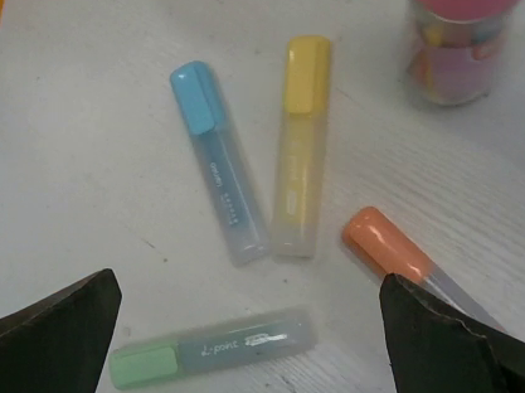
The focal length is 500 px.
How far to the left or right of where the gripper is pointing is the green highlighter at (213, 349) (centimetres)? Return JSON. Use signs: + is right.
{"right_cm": -2.4}
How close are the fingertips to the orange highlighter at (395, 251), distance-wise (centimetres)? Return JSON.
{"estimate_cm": 11.0}
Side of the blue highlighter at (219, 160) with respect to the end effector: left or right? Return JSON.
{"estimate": "left"}
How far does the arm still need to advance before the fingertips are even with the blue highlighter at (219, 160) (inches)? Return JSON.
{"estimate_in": 4.6}
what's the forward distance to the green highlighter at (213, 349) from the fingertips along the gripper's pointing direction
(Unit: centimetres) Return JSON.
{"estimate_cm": 3.7}
